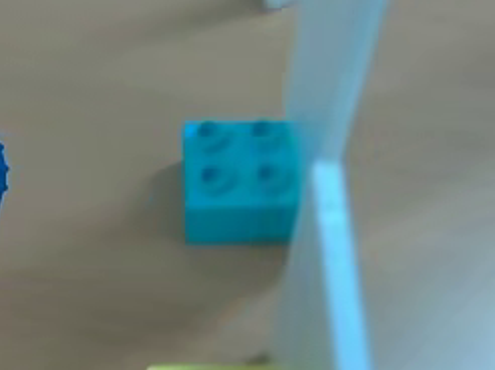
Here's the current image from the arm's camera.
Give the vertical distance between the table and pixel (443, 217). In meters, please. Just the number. 0.00
